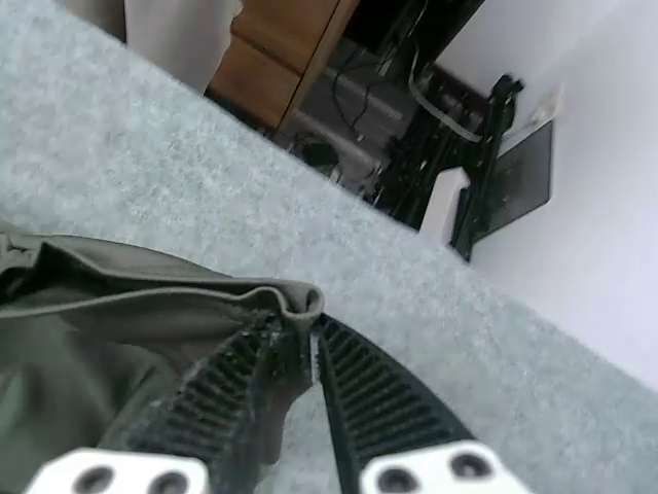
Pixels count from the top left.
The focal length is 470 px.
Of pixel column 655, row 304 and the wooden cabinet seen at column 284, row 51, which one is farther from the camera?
The wooden cabinet seen at column 284, row 51.
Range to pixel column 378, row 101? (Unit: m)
1.364m.
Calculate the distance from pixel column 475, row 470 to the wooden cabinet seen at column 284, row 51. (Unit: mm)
923mm.
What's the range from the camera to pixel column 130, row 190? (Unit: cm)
30.6cm.
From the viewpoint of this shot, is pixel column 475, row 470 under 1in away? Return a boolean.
False
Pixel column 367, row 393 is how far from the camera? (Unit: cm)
9.7cm.
